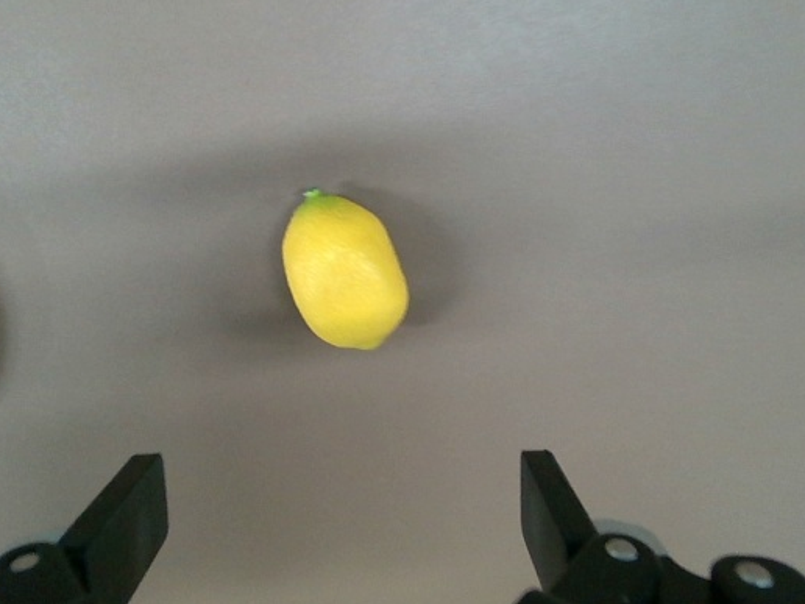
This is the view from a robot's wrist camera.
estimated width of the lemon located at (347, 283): 0.059 m
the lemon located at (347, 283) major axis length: 0.097 m
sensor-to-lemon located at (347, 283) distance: 0.308 m
